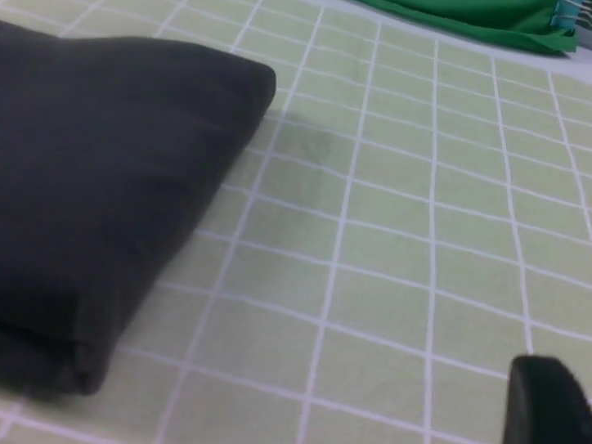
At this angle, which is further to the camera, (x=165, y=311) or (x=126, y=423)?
(x=165, y=311)

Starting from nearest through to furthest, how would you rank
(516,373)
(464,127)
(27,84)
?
(516,373) < (27,84) < (464,127)

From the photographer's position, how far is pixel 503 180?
451 mm

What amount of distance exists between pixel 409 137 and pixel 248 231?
156 millimetres

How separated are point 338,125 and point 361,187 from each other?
0.066m

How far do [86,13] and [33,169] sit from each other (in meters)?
0.240

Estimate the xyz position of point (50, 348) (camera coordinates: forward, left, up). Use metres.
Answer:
(0.265, 0.084, -0.044)

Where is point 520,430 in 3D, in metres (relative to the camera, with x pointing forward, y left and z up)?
(0.091, -0.028, -0.026)

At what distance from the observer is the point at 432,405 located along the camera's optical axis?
29.7cm

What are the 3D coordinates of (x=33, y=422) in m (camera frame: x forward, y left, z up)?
(0.256, 0.087, -0.067)

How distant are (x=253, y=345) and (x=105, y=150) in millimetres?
104

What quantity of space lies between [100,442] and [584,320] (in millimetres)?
233

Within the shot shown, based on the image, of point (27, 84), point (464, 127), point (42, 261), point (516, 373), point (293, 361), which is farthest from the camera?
point (464, 127)

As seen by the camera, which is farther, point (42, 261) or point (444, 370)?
point (444, 370)

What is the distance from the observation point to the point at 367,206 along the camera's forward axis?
1.303ft

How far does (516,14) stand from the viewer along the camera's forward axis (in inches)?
24.96

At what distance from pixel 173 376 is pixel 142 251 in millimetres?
48

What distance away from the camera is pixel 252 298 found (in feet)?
1.060

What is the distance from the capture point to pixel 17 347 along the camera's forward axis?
265mm

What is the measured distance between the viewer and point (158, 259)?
0.298 meters

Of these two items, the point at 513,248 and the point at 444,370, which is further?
the point at 513,248

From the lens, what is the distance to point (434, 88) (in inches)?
21.09

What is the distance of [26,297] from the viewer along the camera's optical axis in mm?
254
